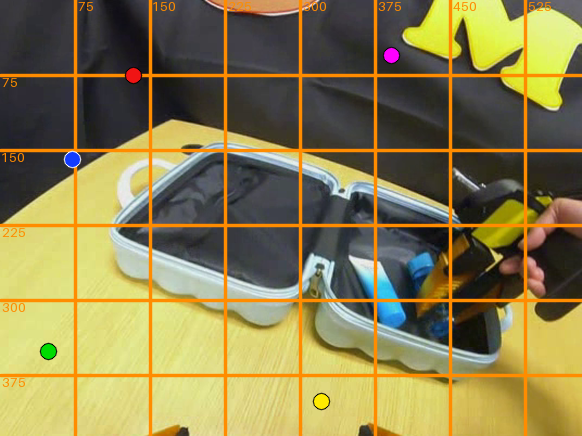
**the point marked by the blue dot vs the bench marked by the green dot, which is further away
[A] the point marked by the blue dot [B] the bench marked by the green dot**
A

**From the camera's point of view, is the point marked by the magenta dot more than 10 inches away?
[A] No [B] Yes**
B

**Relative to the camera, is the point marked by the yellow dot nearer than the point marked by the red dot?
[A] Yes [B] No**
A

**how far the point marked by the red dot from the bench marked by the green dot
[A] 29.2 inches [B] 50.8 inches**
A

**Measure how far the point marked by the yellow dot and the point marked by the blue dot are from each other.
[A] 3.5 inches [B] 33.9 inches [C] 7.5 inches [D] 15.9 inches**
B

